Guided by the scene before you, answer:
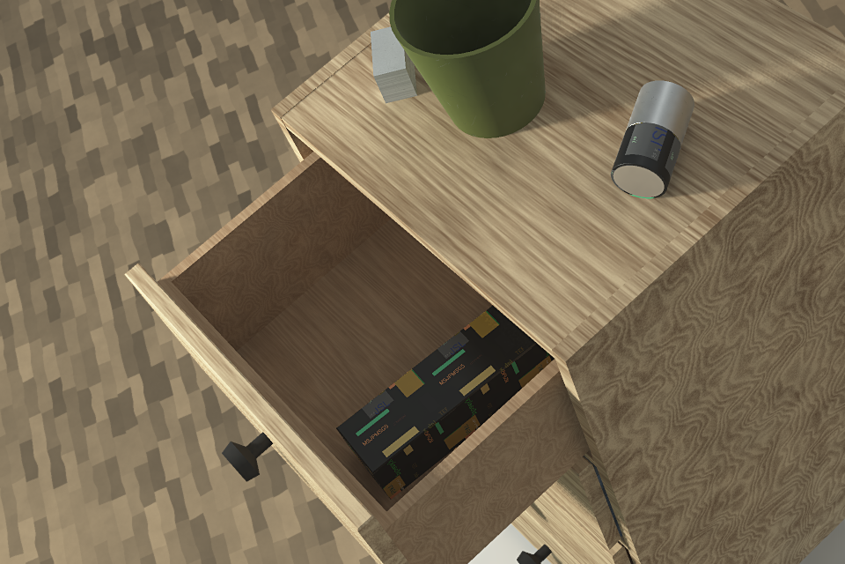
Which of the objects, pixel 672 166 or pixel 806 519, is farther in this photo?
pixel 806 519

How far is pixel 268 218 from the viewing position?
91.6 cm

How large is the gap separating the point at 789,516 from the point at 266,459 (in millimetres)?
1494

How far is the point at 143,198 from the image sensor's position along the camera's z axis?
115.73 inches

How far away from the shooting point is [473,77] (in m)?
0.773

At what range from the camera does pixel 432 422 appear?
851mm

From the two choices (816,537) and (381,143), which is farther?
(816,537)

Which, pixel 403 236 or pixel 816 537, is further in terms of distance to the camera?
pixel 816 537

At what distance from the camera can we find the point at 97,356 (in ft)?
8.979

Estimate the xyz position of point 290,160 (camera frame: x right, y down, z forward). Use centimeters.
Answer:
(-28.3, -25.8, 288.4)

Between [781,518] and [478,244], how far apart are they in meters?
0.474

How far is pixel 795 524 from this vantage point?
115.4cm

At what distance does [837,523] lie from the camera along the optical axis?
123.1 cm

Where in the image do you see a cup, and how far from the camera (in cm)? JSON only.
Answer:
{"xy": [482, 77], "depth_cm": 77.4}

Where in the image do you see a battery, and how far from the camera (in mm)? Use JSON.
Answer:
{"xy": [652, 139], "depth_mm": 760}

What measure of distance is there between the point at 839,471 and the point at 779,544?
8.1cm

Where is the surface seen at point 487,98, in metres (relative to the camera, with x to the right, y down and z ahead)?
(0.038, -0.108, 0.794)

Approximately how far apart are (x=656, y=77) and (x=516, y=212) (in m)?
0.124

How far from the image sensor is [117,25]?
129.01 inches
